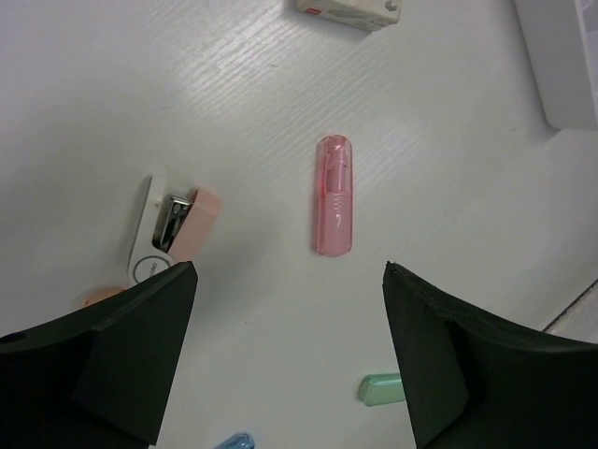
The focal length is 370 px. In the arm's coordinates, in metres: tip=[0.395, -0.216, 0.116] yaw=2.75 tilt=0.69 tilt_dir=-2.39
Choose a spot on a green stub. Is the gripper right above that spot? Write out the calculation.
Green stub: pixel (378, 388)
Going straight down, the gripper lands at: (242, 216)
Error right in the picture: about 0.113 m
Error up in the picture: about -0.169 m
Picture right, in the arm's axes = (cos(yaw), sin(yaw)) = (cos(2.75), sin(2.75)) = (-0.924, 0.382)
Picture up, in the arm's axes = (-sin(yaw), cos(yaw)) = (-0.382, -0.924)
Move = error right * picture right + error up * picture up = 0.113 * (-0.924, 0.382) + (-0.169) * (-0.382, -0.924) = (-0.040, 0.199) m
New position = tip + move = (0.395, -0.216) + (-0.040, 0.199) = (0.355, -0.017) m
Length of the move = sqrt((-0.040)^2 + 0.199^2) = 0.203 m
Lined up (within 0.02 m)? 0.203 >= 0.02, so no
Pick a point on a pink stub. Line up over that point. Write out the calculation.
Pink stub: pixel (333, 238)
Going straight down, the gripper lands at: (242, 216)
Error right in the picture: about 0.061 m
Error up in the picture: about -0.020 m
Picture right, in the arm's axes = (cos(yaw), sin(yaw)) = (cos(2.75), sin(2.75)) = (-0.924, 0.382)
Picture up, in the arm's axes = (-sin(yaw), cos(yaw)) = (-0.382, -0.924)
Move = error right * picture right + error up * picture up = 0.061 * (-0.924, 0.382) + (-0.020) * (-0.382, -0.924) = (-0.049, 0.042) m
New position = tip + move = (0.395, -0.216) + (-0.049, 0.042) = (0.346, -0.174) m
Length of the move = sqrt((-0.049)^2 + 0.042^2) = 0.065 m
Lined up before moving (within 0.02 m)? 0.065 >= 0.02, so no
